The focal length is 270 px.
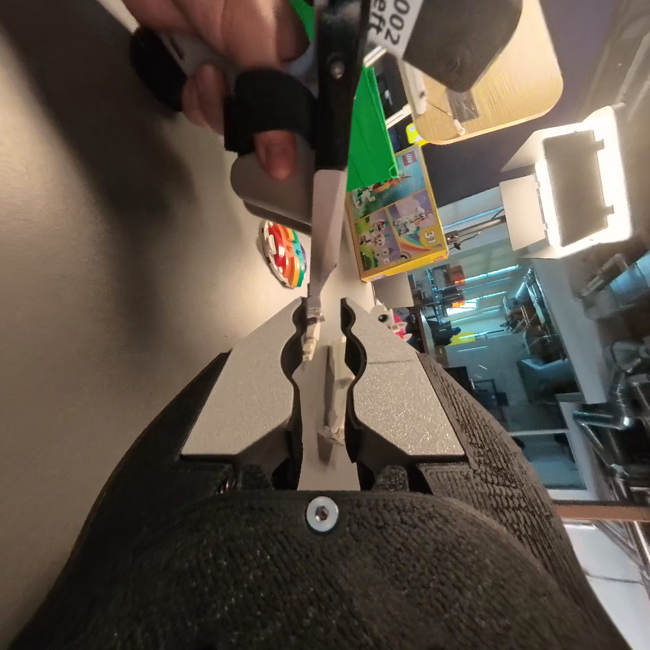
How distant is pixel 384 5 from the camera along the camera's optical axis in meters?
0.146

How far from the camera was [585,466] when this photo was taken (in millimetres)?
4440

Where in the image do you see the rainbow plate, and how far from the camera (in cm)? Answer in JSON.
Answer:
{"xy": [285, 253], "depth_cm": 22.8}

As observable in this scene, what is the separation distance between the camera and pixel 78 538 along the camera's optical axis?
0.267 ft

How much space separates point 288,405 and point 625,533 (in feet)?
21.230

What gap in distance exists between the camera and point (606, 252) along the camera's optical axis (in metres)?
3.790

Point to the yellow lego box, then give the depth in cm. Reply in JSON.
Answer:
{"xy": [394, 218], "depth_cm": 45.4}

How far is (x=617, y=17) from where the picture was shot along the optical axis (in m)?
1.177

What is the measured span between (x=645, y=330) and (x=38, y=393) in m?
5.396

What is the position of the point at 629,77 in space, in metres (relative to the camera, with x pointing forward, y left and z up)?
(2.203, -2.457, 2.003)

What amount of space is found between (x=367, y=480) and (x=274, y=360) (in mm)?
236

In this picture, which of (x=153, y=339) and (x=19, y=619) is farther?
(x=153, y=339)

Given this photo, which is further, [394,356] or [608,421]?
[608,421]

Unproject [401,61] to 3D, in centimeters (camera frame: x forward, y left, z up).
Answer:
(48.3, -13.4, 46.6)

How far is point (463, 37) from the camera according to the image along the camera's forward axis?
146 mm

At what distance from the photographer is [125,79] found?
0.138m

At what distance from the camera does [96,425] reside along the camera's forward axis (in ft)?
0.310

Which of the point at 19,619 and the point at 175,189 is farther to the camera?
the point at 175,189

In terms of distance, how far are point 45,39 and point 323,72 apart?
0.366 feet
